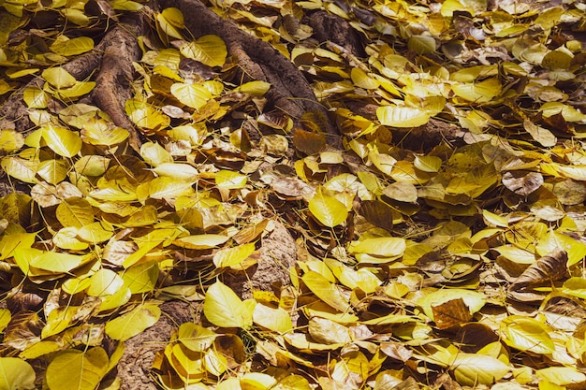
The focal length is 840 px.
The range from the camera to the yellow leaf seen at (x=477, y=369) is 1.13 m.
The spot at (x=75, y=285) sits 1.17 m from the camera.
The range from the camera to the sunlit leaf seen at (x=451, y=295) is 1.23 m.
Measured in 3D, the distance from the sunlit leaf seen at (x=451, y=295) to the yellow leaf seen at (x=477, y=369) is 0.14 m.
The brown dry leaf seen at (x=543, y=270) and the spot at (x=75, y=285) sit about 0.68 m from each other.
